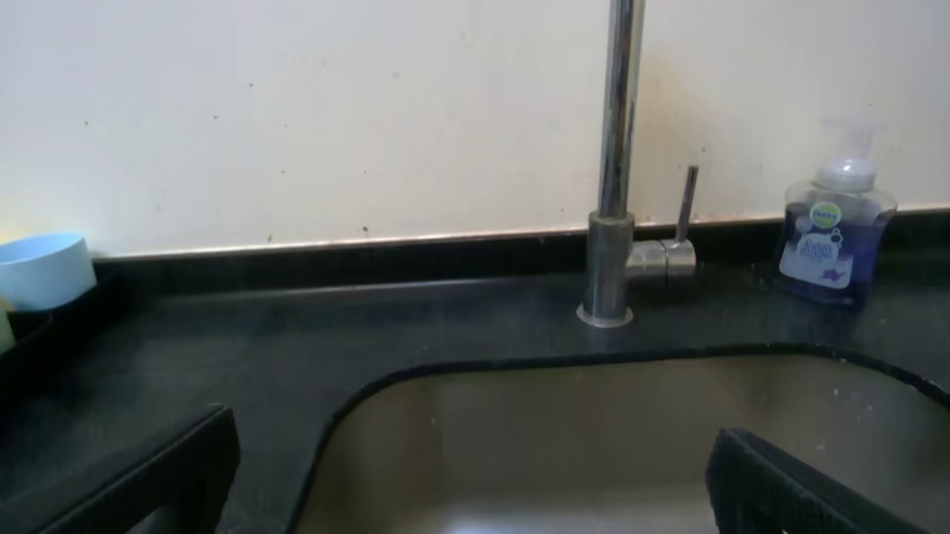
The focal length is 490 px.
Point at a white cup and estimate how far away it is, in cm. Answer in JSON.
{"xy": [48, 275], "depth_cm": 42.5}
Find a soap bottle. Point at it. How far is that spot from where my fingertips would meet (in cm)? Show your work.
Where the fingertips would meet: at (474, 444), depth ≈ 9.7 cm
Soap bottle: at (839, 212), depth ≈ 40.4 cm
Ahead = object depth − fingertip depth = 40.4 − 9.7 = 30.7 cm
Right of the fingertips ≈ 30.7 cm
Down from the fingertips ≈ -8.4 cm
Total distance = √(ahead² + right² + down²) = √(30.7² + 30.7² + (-8.4)²) = 44.2 cm
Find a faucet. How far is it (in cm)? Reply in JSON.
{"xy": [625, 260], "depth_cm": 40.0}
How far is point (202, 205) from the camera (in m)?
0.489
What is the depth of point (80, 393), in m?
0.372
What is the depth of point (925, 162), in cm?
49.4
